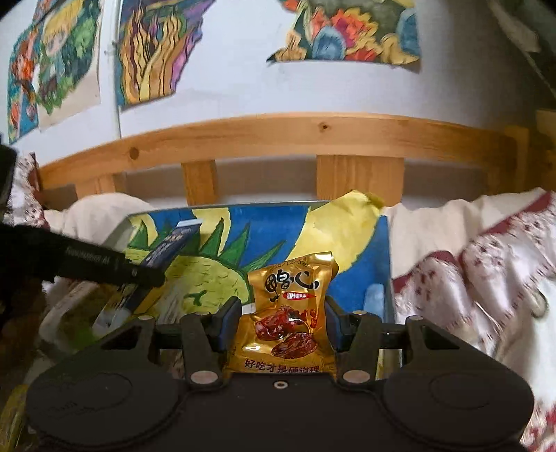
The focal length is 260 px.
What's the depth to the spot at pixel (82, 309)? [mm] Leave out the unit.
208

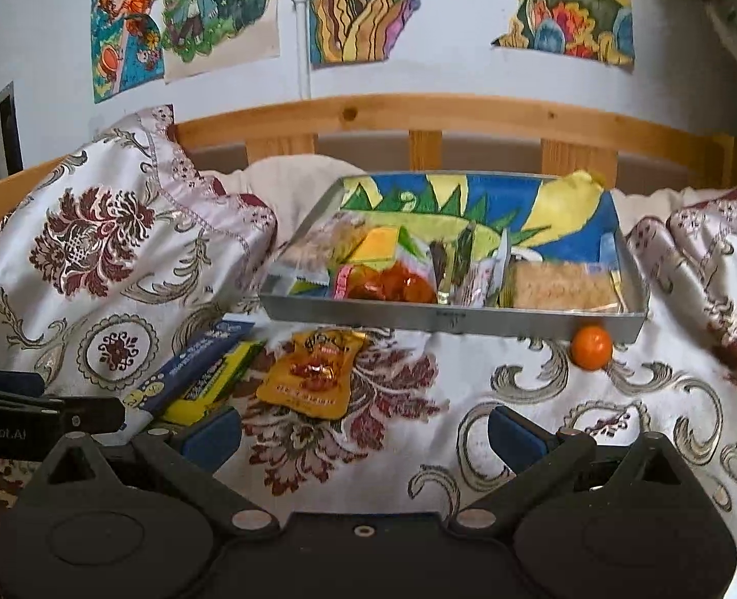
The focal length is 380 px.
What's the depth to the spot at pixel (277, 394)? [mm] Leave out the unit.
250

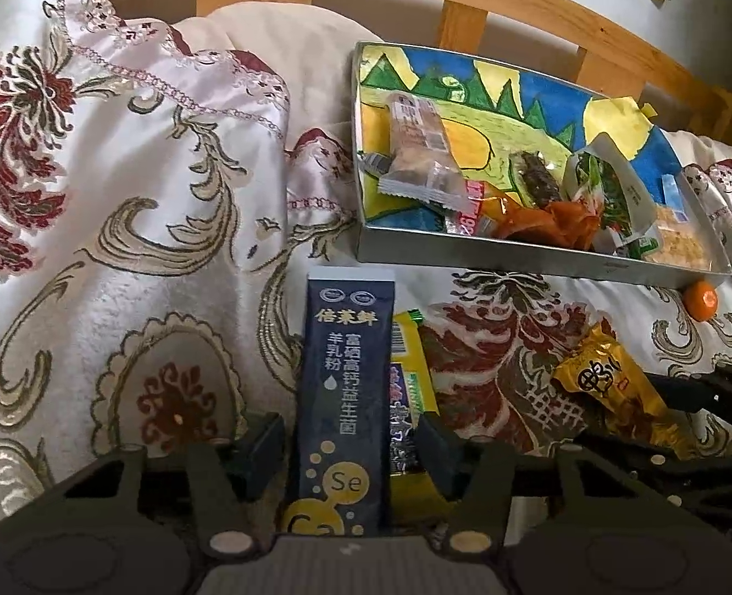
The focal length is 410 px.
What's the depth to the spot at pixel (145, 435)? [mm] Leave out the unit.
112

